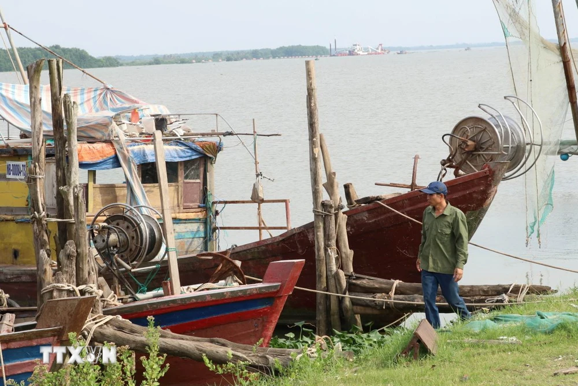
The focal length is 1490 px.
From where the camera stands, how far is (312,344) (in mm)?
16500

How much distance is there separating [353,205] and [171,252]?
4.18 metres

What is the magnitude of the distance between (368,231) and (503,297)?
459 cm

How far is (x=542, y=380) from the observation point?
443 inches

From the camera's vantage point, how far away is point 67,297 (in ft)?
43.8

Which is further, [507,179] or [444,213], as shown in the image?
[507,179]

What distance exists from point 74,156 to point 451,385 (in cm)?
532

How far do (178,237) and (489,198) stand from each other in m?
5.86

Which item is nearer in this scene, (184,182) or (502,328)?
(502,328)

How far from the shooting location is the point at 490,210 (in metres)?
43.8

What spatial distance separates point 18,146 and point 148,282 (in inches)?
117

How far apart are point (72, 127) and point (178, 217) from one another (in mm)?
9094

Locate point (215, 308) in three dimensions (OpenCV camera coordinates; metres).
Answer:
(-0.80, 1.25, 16.22)

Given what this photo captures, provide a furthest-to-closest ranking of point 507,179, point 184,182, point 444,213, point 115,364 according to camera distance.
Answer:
point 184,182, point 507,179, point 444,213, point 115,364

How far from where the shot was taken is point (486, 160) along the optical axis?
66.6ft

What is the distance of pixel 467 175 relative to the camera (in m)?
20.1

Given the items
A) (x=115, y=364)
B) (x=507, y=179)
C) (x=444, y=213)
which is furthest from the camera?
(x=507, y=179)

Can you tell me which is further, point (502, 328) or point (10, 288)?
point (10, 288)

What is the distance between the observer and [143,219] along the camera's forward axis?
64.2ft

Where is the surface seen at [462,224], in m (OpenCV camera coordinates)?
(1.77, 0.32, 15.30)

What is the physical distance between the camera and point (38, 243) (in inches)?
599

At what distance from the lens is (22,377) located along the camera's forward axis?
14133mm

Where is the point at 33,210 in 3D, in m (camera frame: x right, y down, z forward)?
(-2.60, 0.18, 15.20)
